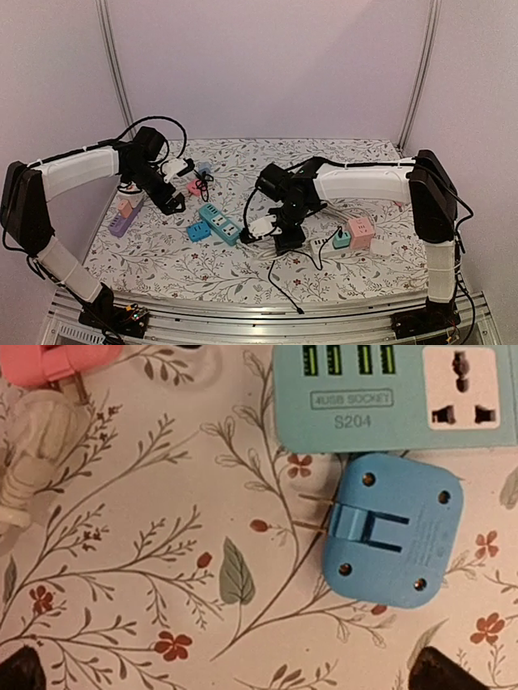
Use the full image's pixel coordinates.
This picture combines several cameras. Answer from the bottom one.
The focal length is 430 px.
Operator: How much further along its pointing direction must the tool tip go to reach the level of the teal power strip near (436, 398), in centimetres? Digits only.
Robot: 8.9
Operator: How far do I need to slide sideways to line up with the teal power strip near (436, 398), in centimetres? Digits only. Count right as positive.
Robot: 8.3
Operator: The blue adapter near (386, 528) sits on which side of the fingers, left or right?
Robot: right
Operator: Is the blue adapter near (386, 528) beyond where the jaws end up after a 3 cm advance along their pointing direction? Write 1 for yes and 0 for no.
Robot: 1
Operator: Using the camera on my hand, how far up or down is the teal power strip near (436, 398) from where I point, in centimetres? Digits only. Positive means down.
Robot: -4.3
